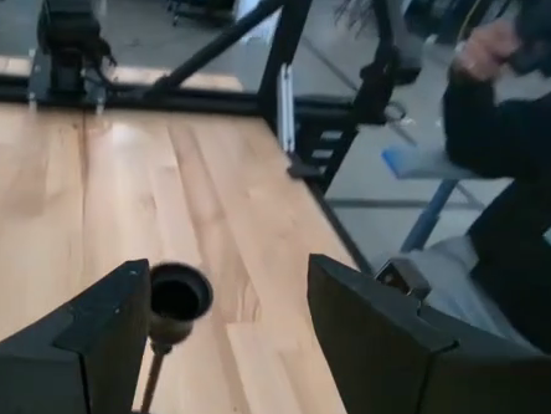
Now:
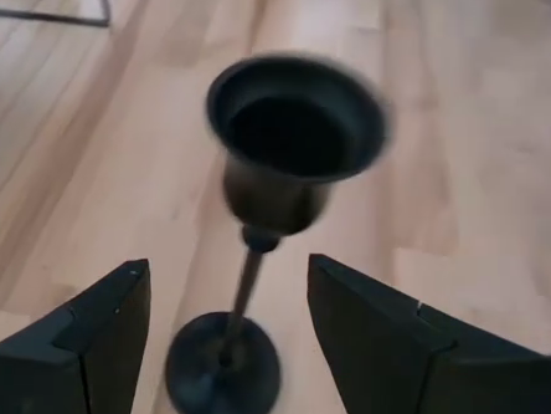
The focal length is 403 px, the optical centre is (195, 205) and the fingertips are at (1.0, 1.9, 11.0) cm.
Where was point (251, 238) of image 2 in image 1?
[157, 346]
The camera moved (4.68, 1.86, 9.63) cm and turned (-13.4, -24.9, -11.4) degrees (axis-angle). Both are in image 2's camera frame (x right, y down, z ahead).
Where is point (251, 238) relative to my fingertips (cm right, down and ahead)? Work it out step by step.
Same point in image 1: (157, 346)
Lens distortion: small
Without the rotation = (157, 346) rotated by (13.4, 24.9, 11.4) degrees = (316, 257)
Parallax in x = 316 - 251 = 65 px
Pixels from centre = 316 - 195 = 121 px
Depth = (focal length * move right - pixels from centre * move ahead) / parallax = (403 * 4.68 - 121 * 9.63) / 65 = (1886.04 - 1165.23) / 65 = 720.81 / 65 = 11.1 cm
Right of the camera = (x - centre x) * depth / focal length = (251 - 195) * 11.1 / 403 = 1.5 cm
Down from the camera = (y - centre y) * depth / focal length = (238 - 205) * 11.1 / 403 = 0.9 cm
From the fingertips = (right, down, depth) - fingertips = (1.5, 0.9, 11.1) - (1.0, 1.9, 11.0) = (0.5, -1.0, 0.1) cm
Between the fingers? yes
